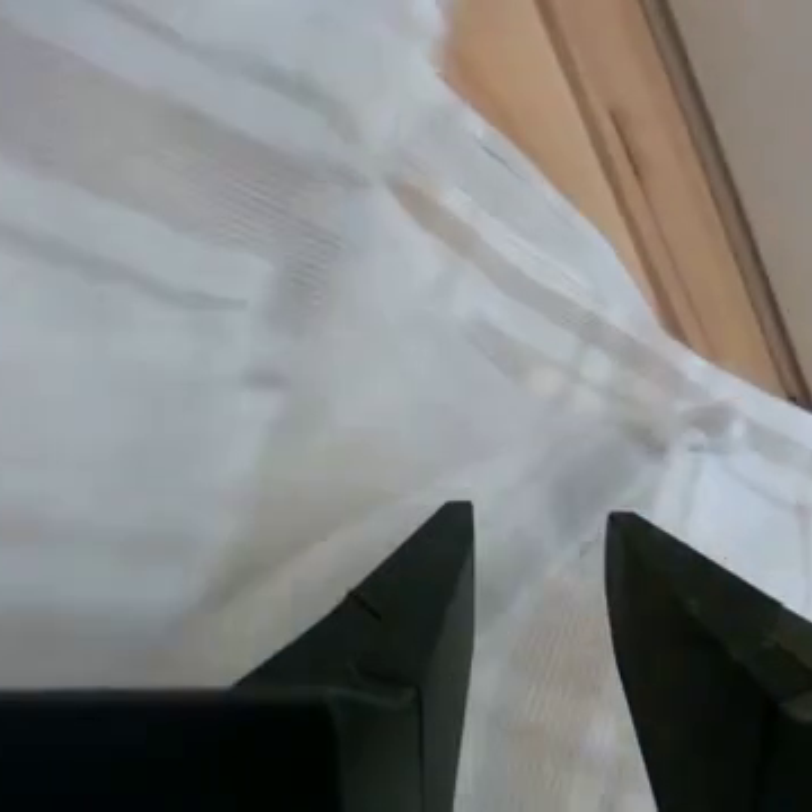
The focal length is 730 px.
### Moving forward 4 inches along where it's aimed, does the hand stay short of the towel at (535, 592)? (Y/N)
N

### In the gripper's frame, what's the up/down move from the current aim to the towel at (535, 592)? Reply in plain English.
Jog 1.7 inches down.

